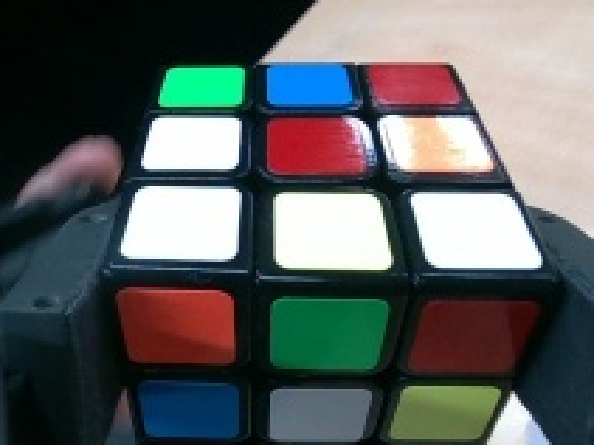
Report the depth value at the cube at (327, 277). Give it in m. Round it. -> Around 0.08 metres.
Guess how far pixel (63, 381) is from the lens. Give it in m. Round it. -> Pixel (63, 381) sits about 0.07 metres away.
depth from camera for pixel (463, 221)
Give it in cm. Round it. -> About 9 centimetres.
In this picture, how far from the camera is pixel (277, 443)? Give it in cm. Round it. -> Depth: 10 centimetres.
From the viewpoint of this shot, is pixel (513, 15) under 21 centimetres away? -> No
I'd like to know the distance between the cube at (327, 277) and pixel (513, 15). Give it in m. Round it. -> I'd say 0.33 metres.
